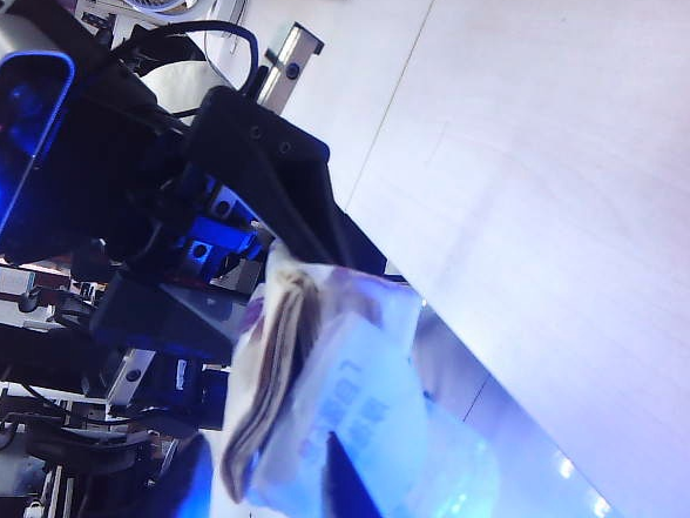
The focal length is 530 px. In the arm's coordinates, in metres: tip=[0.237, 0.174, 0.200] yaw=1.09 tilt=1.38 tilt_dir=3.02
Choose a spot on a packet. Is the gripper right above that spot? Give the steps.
Packet: at (373, 399)
Going straight down, the gripper lands at: (319, 450)
Offset right in the image ~ 0.003 m
Offset up in the image ~ 0.010 m
Image right, in the arm's axes = (cos(yaw), sin(yaw)) = (cos(1.09), sin(1.09)) = (0.462, 0.887)
Image up, in the arm's axes = (-sin(yaw), cos(yaw)) = (-0.887, 0.462)
Move = offset right * image right + offset up * image up = 0.003 * (0.462, 0.887) + 0.010 * (-0.887, 0.462) = (-0.007, 0.007) m
Target = tip + move = (0.237, 0.174) + (-0.007, 0.007) = (0.230, 0.181) m
Distance to move = sqrt((-0.007)**2 + 0.007**2) = 0.010 m
Lined up (within 0.02 m)? 0.010 < 0.02, so yes
